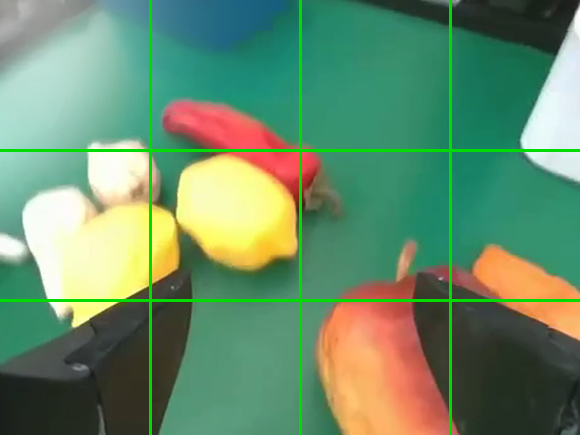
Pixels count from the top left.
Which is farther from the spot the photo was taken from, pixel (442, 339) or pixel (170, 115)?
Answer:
pixel (170, 115)
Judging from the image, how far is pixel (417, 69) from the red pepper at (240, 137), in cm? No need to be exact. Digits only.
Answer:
18
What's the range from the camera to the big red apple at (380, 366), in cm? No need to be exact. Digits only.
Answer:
13
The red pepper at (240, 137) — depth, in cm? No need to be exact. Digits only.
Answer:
25
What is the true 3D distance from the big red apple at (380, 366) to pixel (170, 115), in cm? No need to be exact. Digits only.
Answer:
21
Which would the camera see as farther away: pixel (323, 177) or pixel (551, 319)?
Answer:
pixel (323, 177)
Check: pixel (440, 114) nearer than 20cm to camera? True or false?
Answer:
False
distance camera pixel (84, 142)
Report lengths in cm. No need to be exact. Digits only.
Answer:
29
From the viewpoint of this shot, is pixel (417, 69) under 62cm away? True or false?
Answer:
True
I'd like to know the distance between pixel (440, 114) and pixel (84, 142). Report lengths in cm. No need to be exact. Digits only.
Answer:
26
